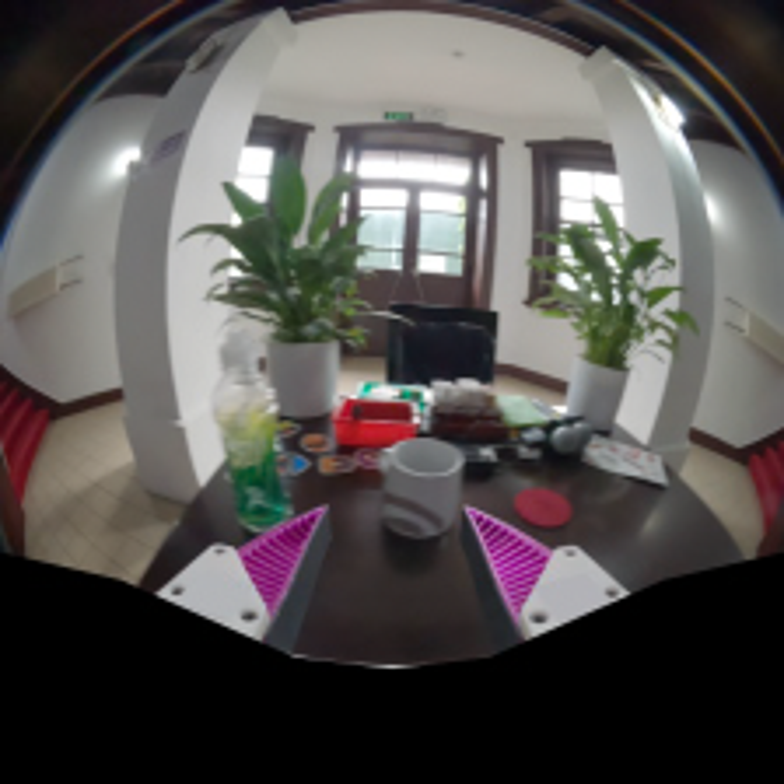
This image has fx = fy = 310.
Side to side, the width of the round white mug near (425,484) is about 8 centimeters.
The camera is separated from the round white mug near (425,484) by 27 centimeters.
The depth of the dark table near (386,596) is 23 centimeters.
